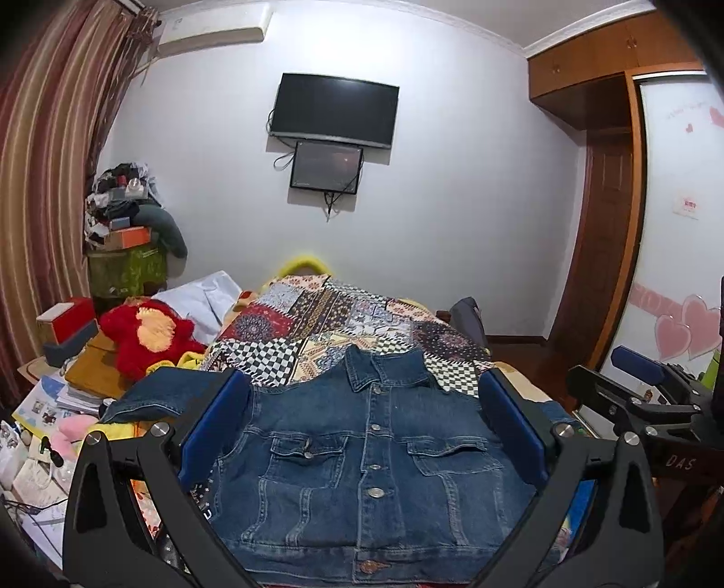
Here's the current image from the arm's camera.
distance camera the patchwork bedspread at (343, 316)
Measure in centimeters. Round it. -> 88
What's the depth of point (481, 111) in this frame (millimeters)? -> 1529
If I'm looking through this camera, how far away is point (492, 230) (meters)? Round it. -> 1.82
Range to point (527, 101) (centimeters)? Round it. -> 151
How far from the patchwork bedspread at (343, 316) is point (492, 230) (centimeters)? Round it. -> 146
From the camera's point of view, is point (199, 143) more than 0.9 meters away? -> yes
